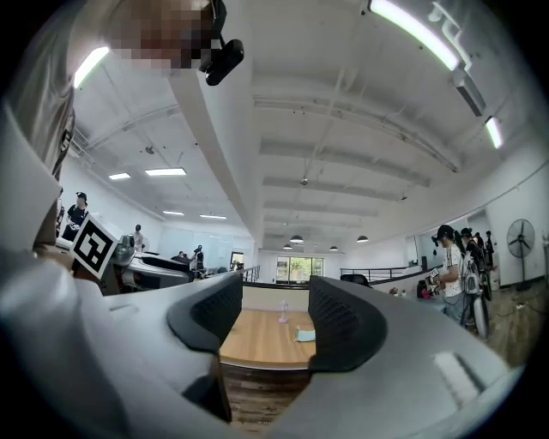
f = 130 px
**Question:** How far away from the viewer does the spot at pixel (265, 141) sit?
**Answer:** 267 centimetres.

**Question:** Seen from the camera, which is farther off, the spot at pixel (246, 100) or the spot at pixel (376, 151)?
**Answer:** The spot at pixel (376, 151).

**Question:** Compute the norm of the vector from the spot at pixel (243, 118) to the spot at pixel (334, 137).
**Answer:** 195 centimetres.

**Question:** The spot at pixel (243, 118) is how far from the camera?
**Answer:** 147 centimetres.

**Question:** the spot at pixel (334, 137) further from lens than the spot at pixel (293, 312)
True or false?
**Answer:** True.

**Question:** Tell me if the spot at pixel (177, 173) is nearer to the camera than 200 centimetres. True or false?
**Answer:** False.

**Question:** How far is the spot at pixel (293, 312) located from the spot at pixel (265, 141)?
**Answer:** 310 centimetres.

